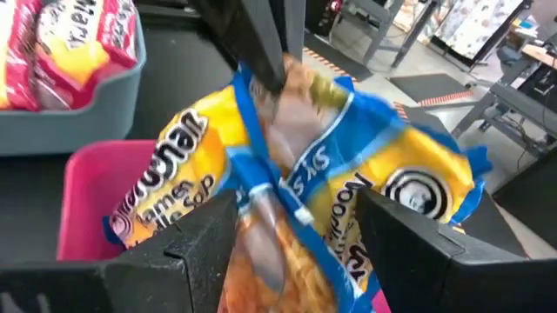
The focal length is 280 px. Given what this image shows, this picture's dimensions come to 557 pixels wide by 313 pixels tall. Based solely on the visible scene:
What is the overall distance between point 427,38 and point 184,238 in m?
5.204

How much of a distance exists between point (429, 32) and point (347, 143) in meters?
5.171

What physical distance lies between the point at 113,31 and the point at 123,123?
0.065m

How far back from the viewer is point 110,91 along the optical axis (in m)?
0.182

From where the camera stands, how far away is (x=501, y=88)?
2072 mm

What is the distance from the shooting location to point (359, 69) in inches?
108.17

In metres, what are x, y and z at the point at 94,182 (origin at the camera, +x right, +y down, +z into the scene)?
(-0.096, 0.014, 0.148)

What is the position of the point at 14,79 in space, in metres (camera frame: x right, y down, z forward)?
(-0.156, -0.045, 0.168)

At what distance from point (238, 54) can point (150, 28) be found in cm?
33.5

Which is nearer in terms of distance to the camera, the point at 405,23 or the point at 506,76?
the point at 506,76

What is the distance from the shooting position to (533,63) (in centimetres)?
191.5

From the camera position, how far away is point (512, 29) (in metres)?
3.581

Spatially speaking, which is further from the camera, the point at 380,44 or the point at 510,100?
the point at 380,44

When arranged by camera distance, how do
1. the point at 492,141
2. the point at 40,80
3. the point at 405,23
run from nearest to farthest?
the point at 40,80 → the point at 492,141 → the point at 405,23

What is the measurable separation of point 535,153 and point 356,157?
262.9 cm

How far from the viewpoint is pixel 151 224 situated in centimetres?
13.4

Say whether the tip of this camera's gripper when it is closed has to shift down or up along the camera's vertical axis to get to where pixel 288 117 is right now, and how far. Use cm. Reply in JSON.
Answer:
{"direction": "up", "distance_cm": 3.4}

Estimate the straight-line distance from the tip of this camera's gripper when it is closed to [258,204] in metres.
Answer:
0.020

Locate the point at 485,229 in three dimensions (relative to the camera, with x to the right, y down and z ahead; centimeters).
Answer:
(122.7, 43.8, 169.5)

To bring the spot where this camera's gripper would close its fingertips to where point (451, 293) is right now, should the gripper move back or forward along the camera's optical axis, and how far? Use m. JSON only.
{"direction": "back", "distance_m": 0.049}

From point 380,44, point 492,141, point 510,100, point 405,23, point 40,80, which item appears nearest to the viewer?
point 40,80

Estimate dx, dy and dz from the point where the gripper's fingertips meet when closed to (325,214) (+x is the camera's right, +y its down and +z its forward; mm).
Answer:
(8, 5, 8)

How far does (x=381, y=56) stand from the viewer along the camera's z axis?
323.2cm

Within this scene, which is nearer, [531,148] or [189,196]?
[189,196]

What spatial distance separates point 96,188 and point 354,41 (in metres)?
3.390

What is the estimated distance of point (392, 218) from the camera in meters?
0.082

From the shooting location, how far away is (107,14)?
208 millimetres
